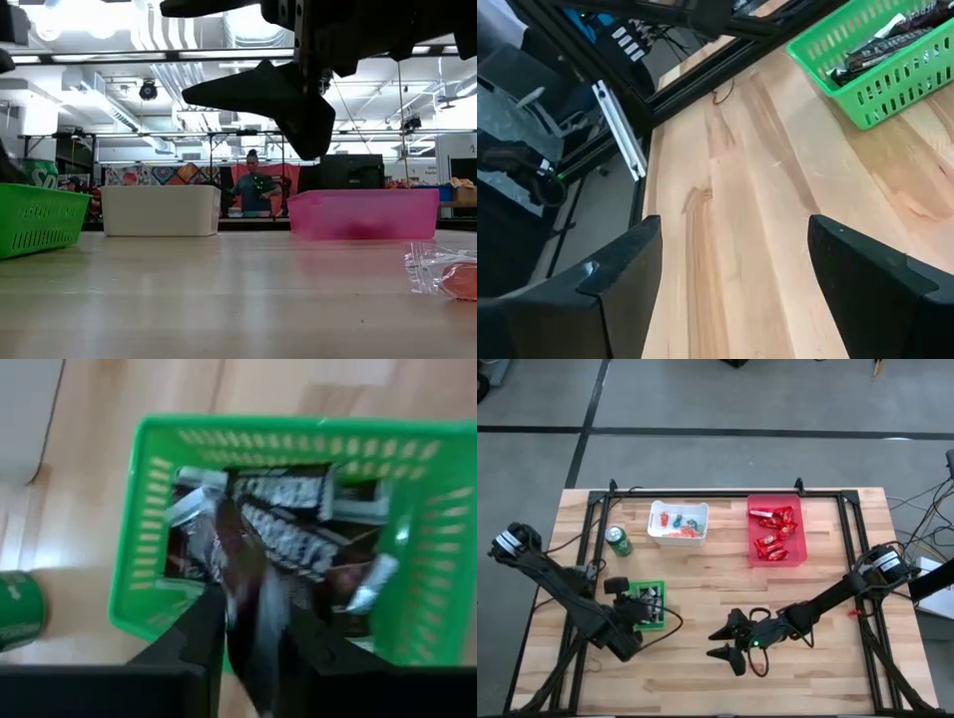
Q1. How far do the fingertips need to slide left or right to match up with the green basket located at <156, 538>?
A1. left: 4.1 cm

Q2. How much farther forward along the tool axis is the green basket located at <156, 538> than the fingertips?
A2. 8.0 cm

Q3. Figure out the three-component gripper-frame offset to the dark mini bar located at <238, 562>.
A3. left: 0.2 cm, up: 1.8 cm and back: 1.2 cm

